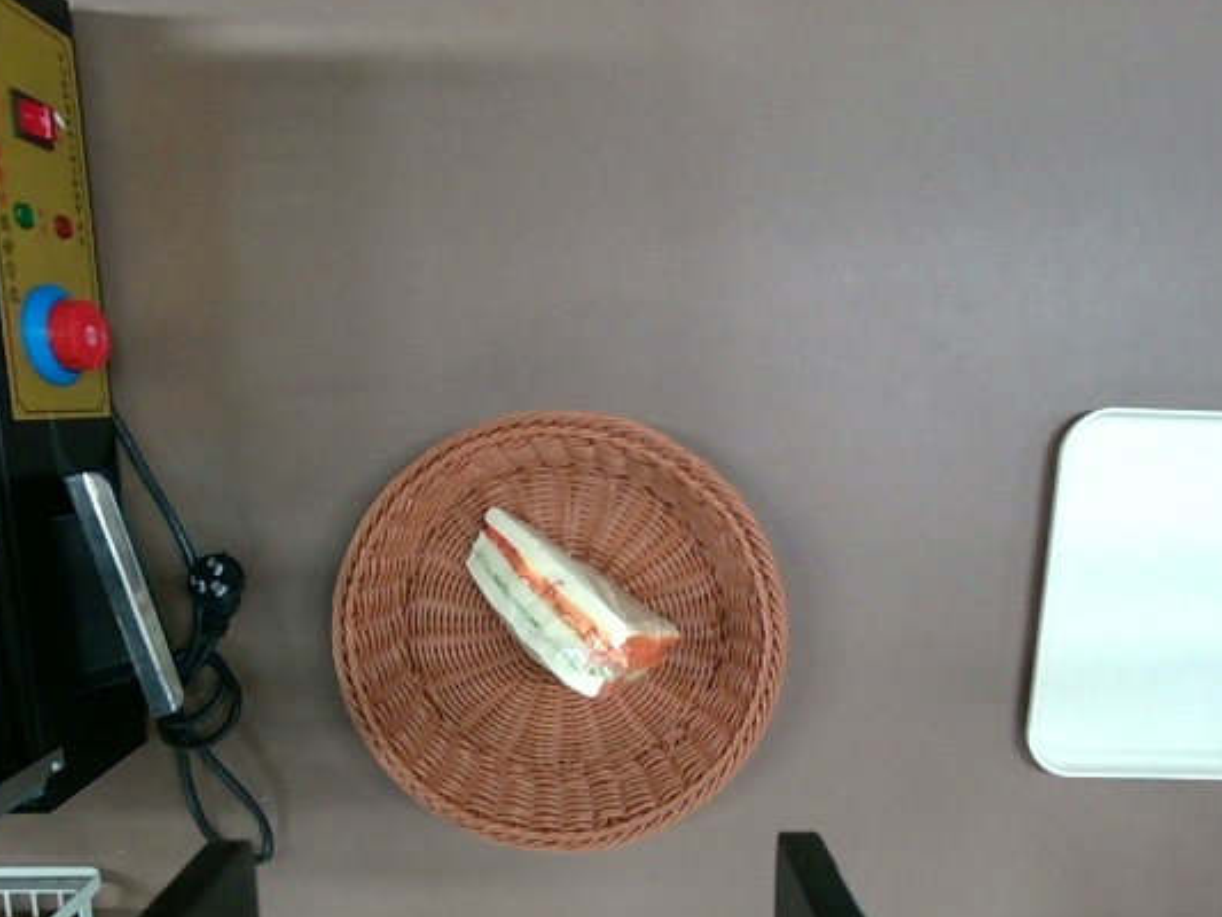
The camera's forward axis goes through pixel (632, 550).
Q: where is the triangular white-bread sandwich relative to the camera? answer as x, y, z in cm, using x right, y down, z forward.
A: (-3.3, 4.1, 52.0)
